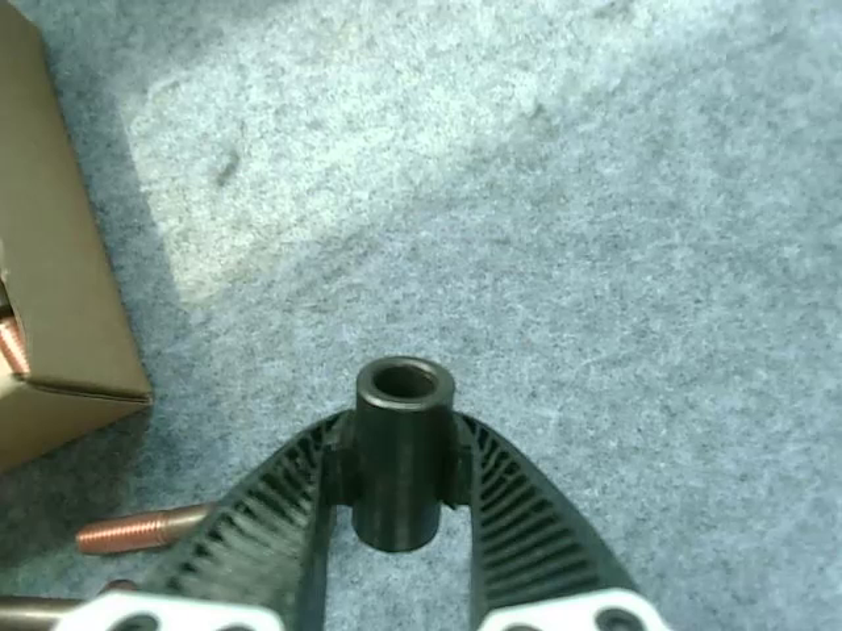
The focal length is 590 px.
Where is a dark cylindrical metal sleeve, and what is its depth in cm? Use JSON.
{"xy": [404, 426], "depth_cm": 10.4}
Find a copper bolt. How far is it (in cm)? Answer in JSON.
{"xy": [155, 529], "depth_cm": 16.6}
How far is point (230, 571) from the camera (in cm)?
7.9
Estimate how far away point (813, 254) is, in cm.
16.9
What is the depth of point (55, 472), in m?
0.182
